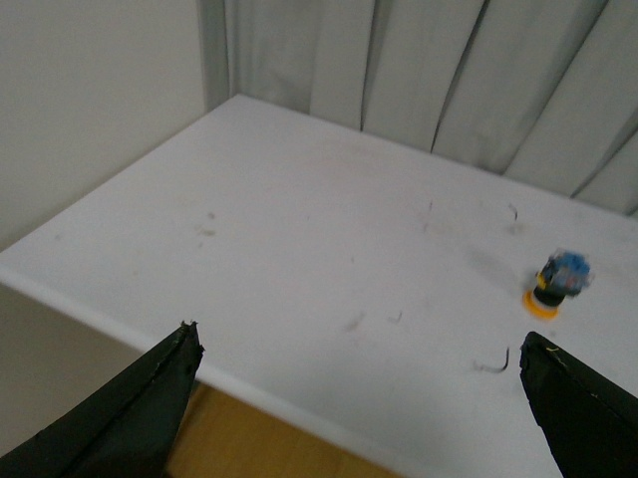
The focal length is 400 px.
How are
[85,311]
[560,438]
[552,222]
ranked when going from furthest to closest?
1. [552,222]
2. [85,311]
3. [560,438]

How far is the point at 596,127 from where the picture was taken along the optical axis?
0.52 m

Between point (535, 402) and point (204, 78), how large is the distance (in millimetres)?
656

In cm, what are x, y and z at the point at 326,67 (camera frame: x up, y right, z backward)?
(27.2, 1.1, -60.7)

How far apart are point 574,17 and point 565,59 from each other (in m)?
0.05

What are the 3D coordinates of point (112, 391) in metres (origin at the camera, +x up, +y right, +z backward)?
(-0.027, -0.039, -0.073)

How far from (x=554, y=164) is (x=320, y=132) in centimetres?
36.3

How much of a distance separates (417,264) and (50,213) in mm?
433

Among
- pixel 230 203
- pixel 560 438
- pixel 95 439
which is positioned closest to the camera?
pixel 95 439

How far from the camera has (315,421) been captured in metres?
0.33

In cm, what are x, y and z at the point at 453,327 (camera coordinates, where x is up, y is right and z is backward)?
(-8.6, 14.0, -41.5)

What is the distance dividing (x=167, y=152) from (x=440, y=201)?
1.315 feet

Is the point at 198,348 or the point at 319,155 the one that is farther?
the point at 319,155

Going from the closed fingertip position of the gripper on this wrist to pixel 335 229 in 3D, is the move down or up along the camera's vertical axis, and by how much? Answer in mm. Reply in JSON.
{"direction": "up", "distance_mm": 40}

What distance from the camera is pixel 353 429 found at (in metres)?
0.33

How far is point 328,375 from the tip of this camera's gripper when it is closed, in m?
0.28

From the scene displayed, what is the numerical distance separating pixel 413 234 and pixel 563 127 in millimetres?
260

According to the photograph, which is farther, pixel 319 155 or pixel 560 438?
pixel 319 155

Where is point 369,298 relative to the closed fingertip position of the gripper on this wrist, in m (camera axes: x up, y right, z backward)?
(-0.037, 0.045, -0.327)

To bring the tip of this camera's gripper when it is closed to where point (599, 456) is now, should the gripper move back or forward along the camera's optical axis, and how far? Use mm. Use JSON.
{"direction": "back", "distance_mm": 27}

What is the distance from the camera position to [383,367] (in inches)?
14.61

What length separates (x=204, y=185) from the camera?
0.53 metres

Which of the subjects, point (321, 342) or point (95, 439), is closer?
point (95, 439)

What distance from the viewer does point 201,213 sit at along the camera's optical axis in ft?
1.62

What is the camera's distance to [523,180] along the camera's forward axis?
0.63 meters

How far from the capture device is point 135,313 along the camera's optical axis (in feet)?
1.25

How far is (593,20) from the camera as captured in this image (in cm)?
45.6
